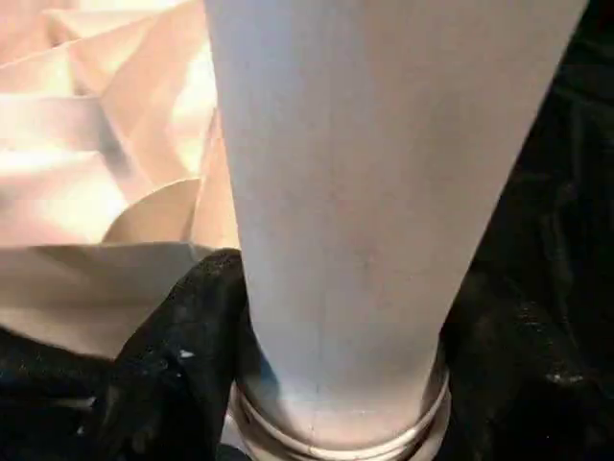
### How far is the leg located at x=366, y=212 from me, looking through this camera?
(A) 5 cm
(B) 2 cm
A

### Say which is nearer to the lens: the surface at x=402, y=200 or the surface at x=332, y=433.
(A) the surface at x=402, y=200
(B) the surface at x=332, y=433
A

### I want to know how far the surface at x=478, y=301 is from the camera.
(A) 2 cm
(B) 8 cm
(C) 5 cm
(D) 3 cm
B

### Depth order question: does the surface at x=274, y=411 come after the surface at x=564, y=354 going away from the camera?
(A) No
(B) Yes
B

